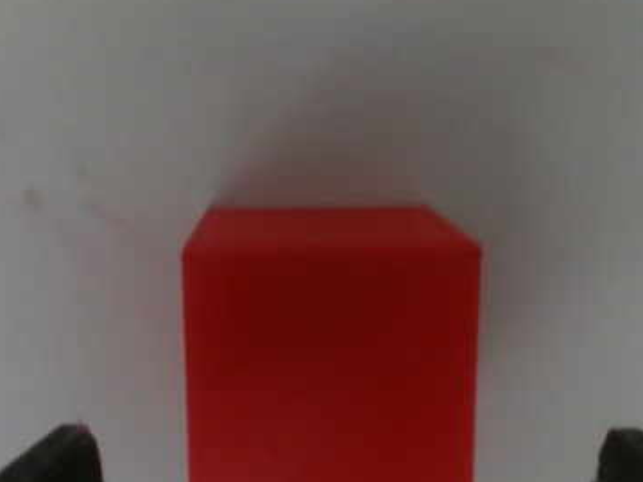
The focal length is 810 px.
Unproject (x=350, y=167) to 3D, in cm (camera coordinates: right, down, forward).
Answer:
(0.6, -1.6, 17.5)

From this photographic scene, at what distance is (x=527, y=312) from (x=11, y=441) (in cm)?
11.9

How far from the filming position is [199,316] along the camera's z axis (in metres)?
0.129

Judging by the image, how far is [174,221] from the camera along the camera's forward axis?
0.570 feet

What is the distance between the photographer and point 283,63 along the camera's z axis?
17.1cm

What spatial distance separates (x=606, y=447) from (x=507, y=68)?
0.089m

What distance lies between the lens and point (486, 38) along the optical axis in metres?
0.173

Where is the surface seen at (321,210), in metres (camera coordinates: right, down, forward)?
(0.000, -0.007, 0.175)

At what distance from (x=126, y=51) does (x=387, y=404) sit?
0.091 metres

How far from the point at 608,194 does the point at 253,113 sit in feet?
0.260

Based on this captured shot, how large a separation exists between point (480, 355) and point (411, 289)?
5.9 centimetres

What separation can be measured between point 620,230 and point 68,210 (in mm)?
120

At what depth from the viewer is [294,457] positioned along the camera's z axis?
0.133m

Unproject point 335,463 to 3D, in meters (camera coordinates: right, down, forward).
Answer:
(0.002, 0.037, 0.134)

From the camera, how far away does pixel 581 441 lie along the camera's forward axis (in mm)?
188

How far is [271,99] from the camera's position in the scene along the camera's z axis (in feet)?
0.563

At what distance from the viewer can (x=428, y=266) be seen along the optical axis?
0.131 m

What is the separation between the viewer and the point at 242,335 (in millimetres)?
130

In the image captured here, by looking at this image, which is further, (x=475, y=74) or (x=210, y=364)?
(x=475, y=74)

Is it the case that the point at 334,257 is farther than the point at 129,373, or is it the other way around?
the point at 129,373

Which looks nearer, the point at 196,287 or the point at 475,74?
the point at 196,287
